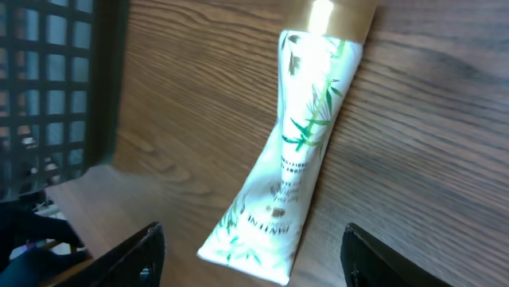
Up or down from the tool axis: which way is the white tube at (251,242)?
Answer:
Down.
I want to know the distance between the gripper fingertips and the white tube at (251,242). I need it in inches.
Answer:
~3.4 in.
